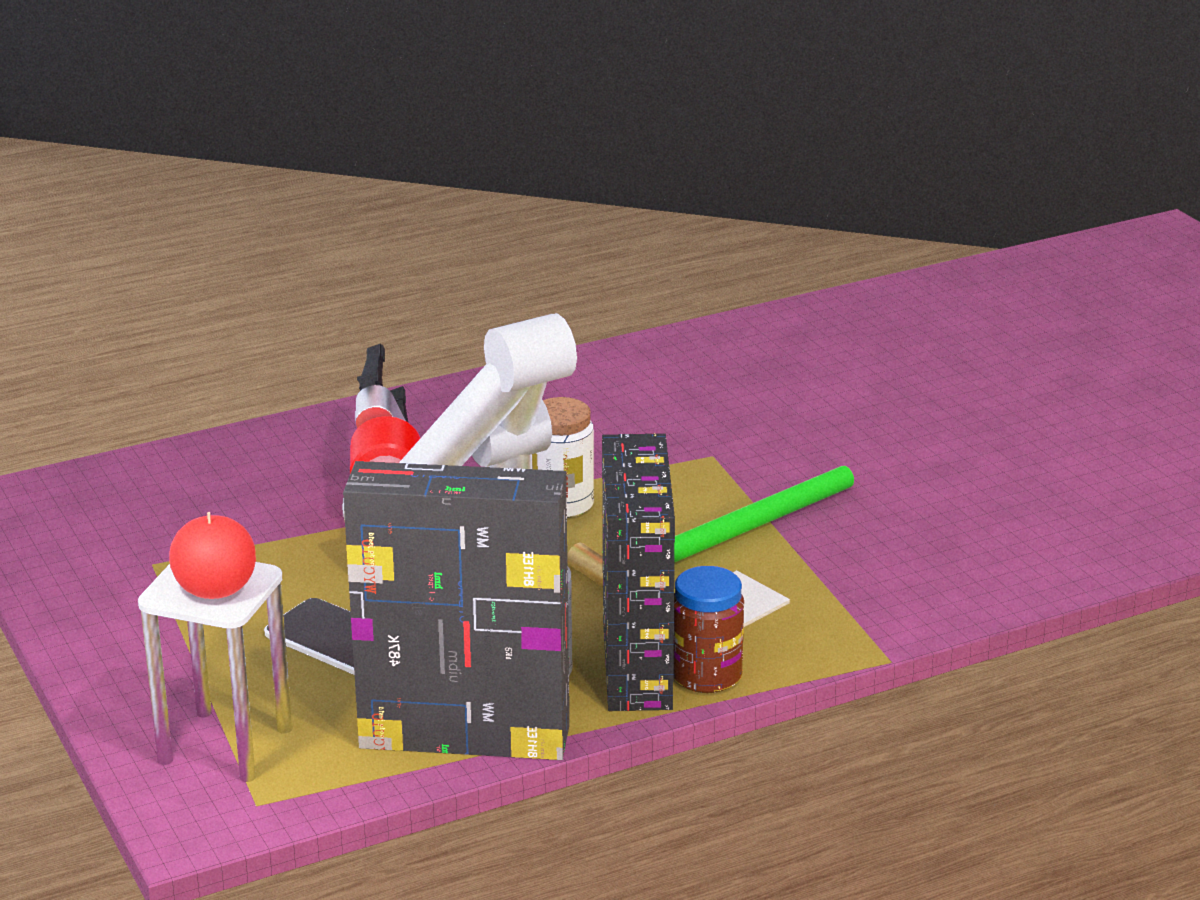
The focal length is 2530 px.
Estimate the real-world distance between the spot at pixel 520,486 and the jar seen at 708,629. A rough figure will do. 0.3m
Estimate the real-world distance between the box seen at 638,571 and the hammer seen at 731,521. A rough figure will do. 0.4m
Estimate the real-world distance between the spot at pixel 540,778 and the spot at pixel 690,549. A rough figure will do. 0.4m
